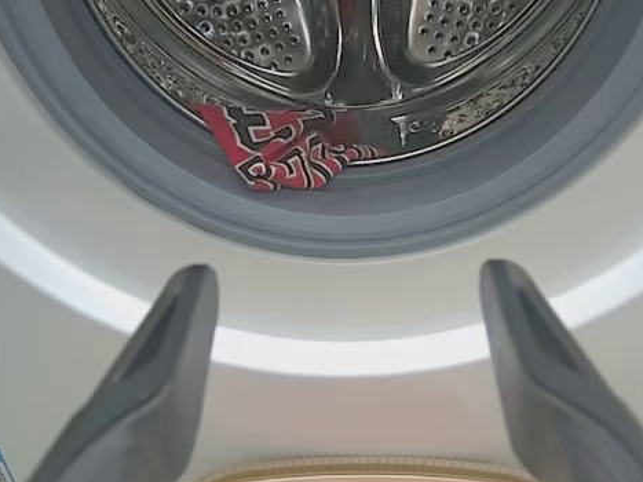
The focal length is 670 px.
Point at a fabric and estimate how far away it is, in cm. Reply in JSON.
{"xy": [284, 146], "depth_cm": 36.4}
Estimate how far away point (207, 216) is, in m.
0.336
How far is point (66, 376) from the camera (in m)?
0.372
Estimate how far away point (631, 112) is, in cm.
29.9
